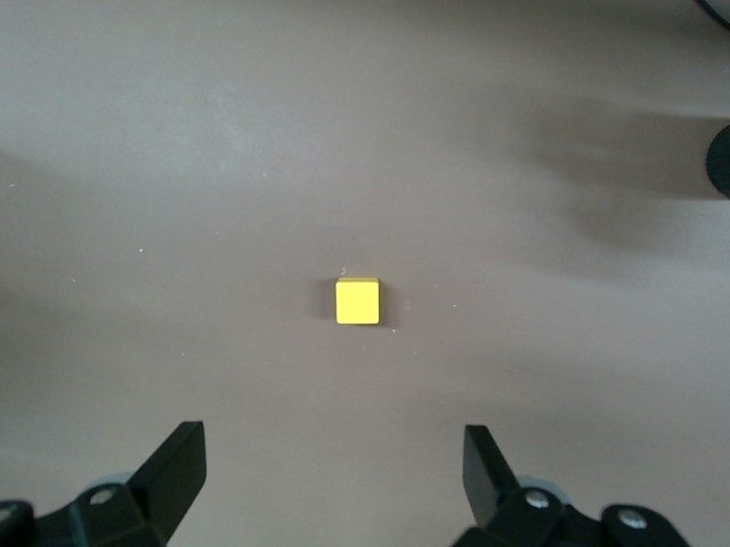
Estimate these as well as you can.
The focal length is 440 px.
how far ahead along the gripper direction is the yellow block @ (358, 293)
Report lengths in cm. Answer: Looks like 35 centimetres.
